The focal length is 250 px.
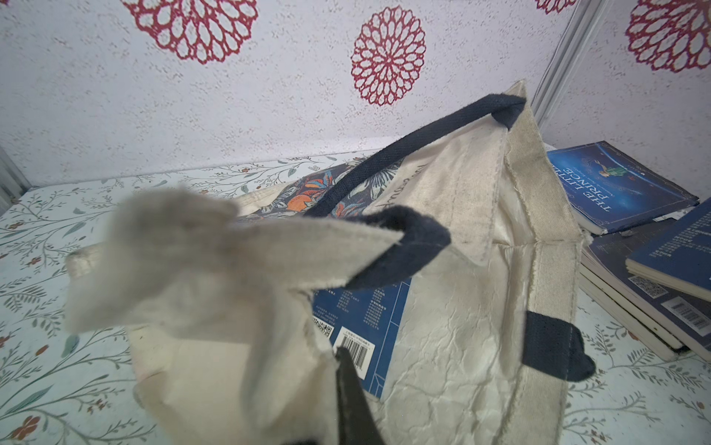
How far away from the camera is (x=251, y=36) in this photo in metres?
0.43

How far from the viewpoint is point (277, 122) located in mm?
532

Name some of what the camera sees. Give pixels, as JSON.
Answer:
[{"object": "navy strap", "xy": [411, 242]}, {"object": "inner book", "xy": [366, 312]}]

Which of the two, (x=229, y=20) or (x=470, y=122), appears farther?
(x=229, y=20)

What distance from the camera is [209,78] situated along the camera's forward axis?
454mm

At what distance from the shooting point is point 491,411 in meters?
0.20

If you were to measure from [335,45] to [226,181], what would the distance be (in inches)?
12.58

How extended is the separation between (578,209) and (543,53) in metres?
0.49

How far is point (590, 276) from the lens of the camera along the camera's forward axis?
29.9 centimetres

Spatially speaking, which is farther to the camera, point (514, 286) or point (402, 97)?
point (402, 97)

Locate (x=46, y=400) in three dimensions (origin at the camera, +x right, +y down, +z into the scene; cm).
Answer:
(-24.9, 14.4, 21.1)

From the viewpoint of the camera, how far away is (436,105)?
0.61m

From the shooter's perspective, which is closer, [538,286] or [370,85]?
[538,286]

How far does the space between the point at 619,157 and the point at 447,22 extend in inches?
14.91

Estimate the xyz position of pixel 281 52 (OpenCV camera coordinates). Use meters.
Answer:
(-0.104, -0.292, 0.461)

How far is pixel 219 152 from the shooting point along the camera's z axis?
1.748 feet

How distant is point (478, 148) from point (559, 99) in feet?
2.40

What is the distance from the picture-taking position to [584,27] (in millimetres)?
571
